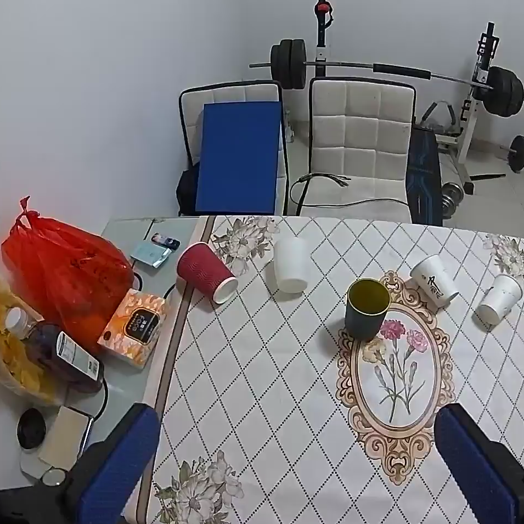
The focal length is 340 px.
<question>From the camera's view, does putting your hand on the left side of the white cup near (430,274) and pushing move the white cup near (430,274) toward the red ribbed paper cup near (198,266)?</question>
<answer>no</answer>
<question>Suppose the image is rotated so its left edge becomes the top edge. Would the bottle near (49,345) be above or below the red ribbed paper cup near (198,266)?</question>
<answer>above</answer>
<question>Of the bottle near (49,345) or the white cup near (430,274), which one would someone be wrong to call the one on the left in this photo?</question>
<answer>the white cup</answer>
